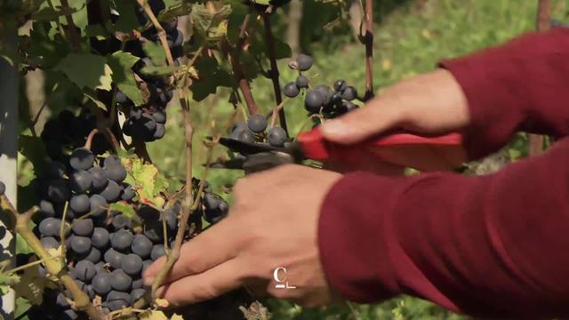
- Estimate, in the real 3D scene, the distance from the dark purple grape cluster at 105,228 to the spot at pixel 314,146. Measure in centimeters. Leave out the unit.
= 19
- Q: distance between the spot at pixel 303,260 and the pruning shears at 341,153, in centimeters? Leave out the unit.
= 12
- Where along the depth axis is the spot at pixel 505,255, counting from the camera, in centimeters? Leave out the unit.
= 103
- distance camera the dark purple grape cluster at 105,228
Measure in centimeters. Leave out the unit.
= 124
